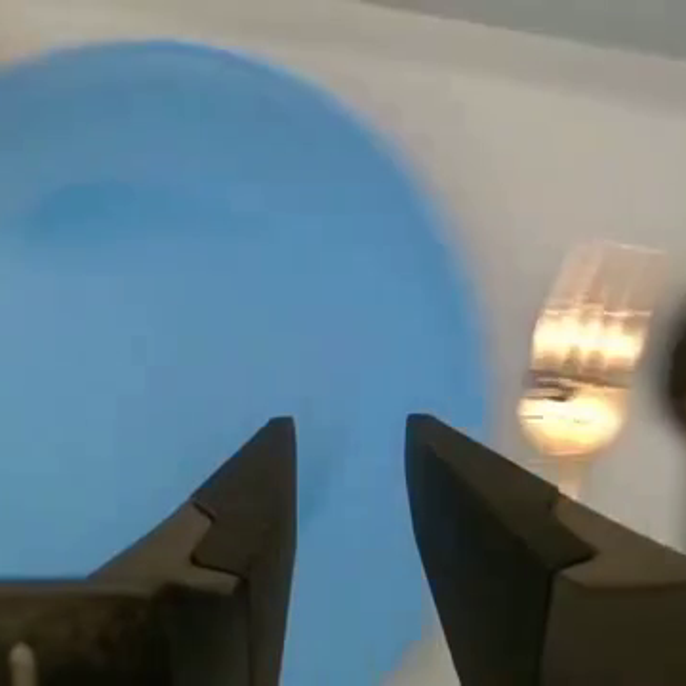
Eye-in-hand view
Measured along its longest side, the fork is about 70 mm.
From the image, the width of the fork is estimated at 30 mm.
